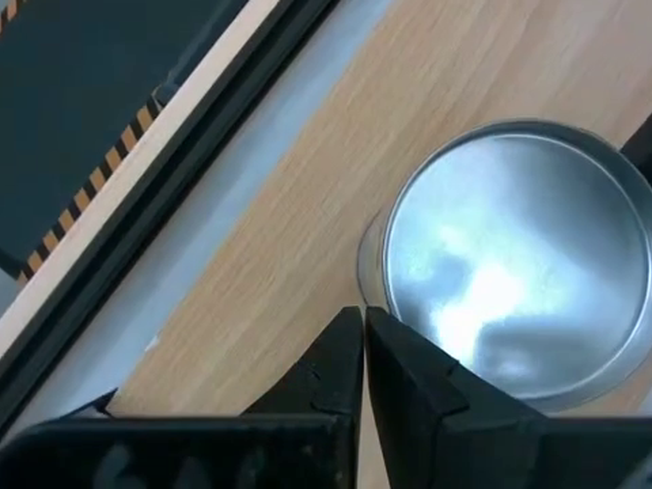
From the viewpoint of this photo, point column 546, row 242 is 113 mm away.
From the viewpoint of this photo, point column 444, row 216 is 115 mm away.
From the viewpoint of this photo, point column 417, row 74 is 203 mm away.
From the viewpoint of this photo, point column 76, row 106 is 1047 mm away.
From the viewpoint of this photo, point column 544, row 25 is 204 mm away.
From the viewpoint of this photo, point column 518, row 95 is 202 mm away.
The range from the camera to point column 117, row 131 is 1043 mm.
Point column 117, row 131 lies at a distance from point column 417, row 74 of about 1016 mm.
